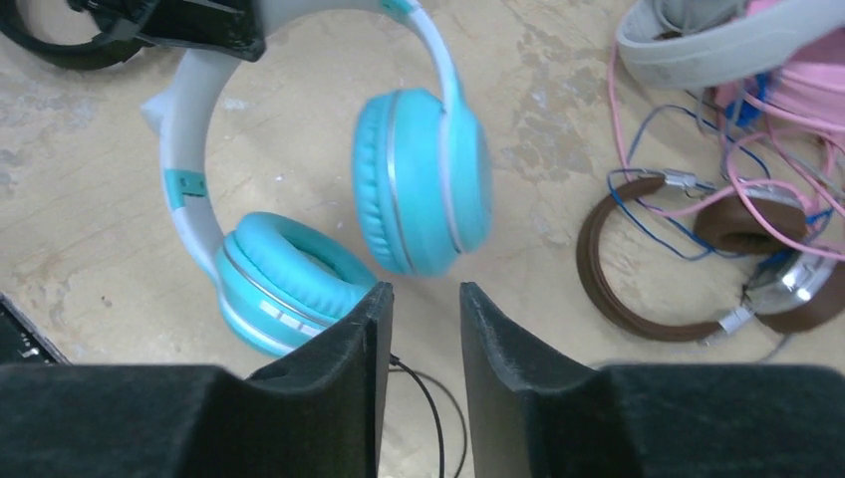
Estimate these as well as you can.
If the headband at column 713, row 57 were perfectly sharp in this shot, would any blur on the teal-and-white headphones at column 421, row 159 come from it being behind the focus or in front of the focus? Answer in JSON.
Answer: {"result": "in front of the focus"}
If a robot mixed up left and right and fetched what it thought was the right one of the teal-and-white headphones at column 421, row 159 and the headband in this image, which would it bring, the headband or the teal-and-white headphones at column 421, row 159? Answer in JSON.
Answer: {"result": "the teal-and-white headphones"}
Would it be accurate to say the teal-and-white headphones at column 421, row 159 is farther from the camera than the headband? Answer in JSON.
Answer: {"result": "no"}
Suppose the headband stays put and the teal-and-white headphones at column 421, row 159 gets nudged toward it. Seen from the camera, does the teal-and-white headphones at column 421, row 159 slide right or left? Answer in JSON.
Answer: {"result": "right"}
